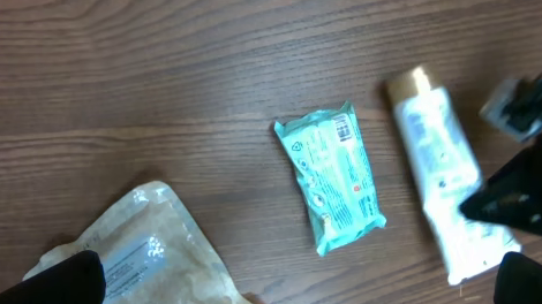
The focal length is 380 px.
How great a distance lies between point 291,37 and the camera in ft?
1.178

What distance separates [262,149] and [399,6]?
204 mm

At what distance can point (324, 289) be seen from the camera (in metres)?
0.379

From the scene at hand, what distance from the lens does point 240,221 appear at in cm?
36.3

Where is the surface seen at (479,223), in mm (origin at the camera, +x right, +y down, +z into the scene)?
(193, 67, 336)

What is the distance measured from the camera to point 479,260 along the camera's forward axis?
1.123ft

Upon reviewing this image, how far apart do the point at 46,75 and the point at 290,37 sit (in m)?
0.218

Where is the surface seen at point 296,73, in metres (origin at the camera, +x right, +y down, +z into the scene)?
(0.026, -0.077, 0.362)

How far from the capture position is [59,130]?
335 millimetres

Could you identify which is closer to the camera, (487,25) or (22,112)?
(22,112)

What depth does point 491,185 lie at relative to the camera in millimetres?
310

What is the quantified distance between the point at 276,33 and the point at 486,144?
0.258m

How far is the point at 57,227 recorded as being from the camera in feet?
1.114

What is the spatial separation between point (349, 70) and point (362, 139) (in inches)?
2.79

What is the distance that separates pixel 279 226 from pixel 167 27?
21.4 centimetres

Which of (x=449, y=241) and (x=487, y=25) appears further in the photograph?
(x=487, y=25)

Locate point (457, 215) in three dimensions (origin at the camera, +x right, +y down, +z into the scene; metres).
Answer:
(0.173, 0.060, 0.339)

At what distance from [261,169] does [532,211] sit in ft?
0.769

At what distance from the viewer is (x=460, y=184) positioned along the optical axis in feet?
1.088

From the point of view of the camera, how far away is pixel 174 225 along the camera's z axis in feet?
1.112

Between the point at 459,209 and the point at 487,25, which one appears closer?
the point at 459,209
